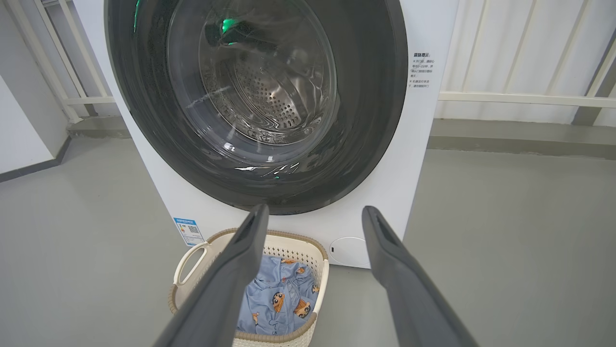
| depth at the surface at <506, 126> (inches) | 40.9 |
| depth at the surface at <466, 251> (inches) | 23.1 |
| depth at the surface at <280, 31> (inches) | 13.4 |
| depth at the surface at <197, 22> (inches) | 13.6 |
